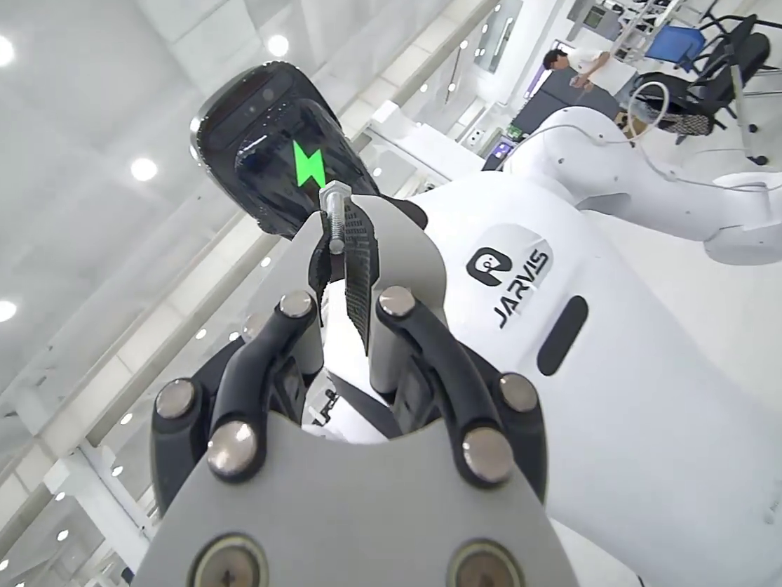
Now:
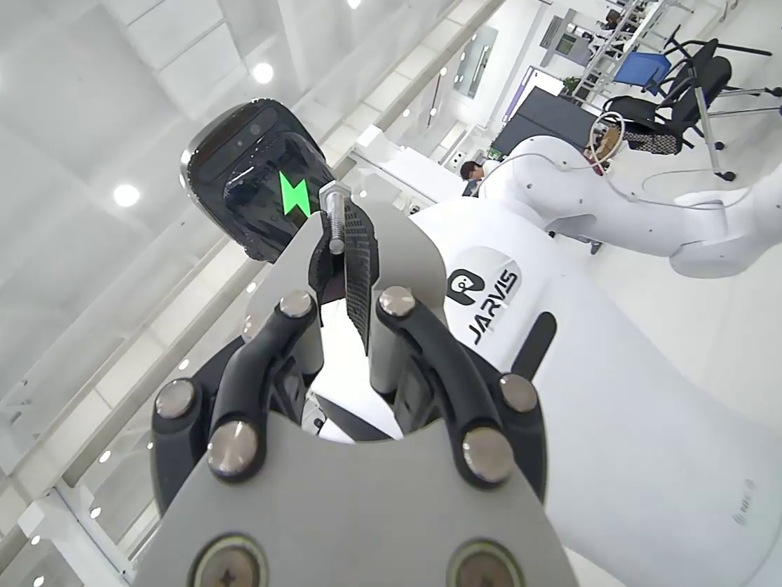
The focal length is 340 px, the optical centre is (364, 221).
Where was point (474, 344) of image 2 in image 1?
[498, 329]
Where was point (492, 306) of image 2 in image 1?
[520, 288]
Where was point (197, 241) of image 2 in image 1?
[213, 215]
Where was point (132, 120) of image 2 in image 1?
[148, 93]
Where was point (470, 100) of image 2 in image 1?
[490, 75]
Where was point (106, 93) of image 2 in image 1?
[121, 66]
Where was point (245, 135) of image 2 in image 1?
[257, 101]
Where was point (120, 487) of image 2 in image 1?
[141, 448]
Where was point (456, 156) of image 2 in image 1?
[474, 134]
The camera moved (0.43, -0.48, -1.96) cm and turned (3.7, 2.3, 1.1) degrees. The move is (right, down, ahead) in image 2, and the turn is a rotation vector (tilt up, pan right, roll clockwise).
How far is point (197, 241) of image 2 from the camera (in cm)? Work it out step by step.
Match in image 1: (213, 215)
Lens distortion: small
Corrected for the turn = (213, 215) rotated by (-3.7, -2.3, -1.1) degrees = (196, 240)
Parallax in x = 196 - 197 = -1 px, too small to triangulate
Depth by eye ≈ 392.0 cm
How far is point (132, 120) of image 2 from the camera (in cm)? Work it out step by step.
Match in image 1: (148, 93)
Lens distortion: small
Corrected for the turn = (148, 93) rotated by (-3.7, -2.3, -1.1) degrees = (131, 119)
Parallax in x = 131 - 132 = -1 px, too small to triangulate
Depth by eye ≈ 275.0 cm
